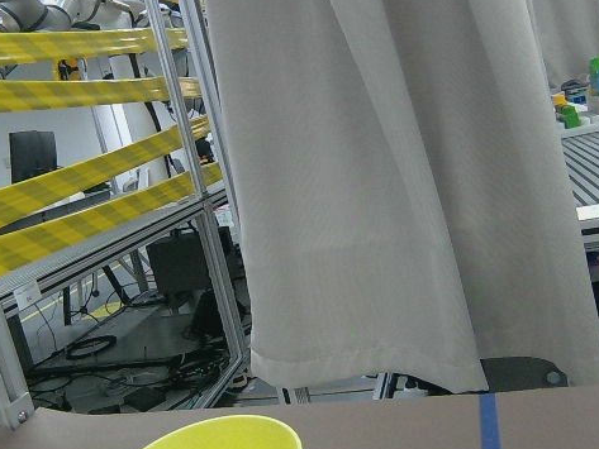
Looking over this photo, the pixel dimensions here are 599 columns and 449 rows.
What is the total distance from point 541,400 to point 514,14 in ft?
1.937

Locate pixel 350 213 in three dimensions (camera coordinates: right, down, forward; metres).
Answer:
(0.086, -0.019, 1.006)

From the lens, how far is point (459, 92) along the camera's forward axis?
91.8 centimetres

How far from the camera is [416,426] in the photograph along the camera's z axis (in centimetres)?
38.1

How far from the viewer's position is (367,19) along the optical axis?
85.4 centimetres

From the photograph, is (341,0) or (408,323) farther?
(408,323)

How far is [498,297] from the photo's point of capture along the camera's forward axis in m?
0.976

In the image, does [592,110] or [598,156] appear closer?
[598,156]

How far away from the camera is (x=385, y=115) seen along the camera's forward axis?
0.869 metres

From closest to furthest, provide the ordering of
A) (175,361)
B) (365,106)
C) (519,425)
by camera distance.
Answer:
(519,425)
(365,106)
(175,361)

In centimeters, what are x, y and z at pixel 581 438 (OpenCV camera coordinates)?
(15.8, 12.0, 33.9)

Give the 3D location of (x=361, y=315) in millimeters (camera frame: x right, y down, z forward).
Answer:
(108, 159, 1036)

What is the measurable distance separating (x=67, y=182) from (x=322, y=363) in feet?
3.146

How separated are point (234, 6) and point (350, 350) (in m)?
0.625

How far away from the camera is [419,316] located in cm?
97.2

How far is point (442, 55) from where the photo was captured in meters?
0.913

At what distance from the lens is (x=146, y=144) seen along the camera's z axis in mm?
2048

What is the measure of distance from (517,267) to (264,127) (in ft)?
1.544

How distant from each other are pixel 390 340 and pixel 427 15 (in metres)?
0.537

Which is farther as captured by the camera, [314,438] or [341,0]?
[341,0]

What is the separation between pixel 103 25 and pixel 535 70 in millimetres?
1726

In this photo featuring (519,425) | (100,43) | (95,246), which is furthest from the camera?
(100,43)

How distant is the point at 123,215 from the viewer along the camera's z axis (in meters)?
1.854
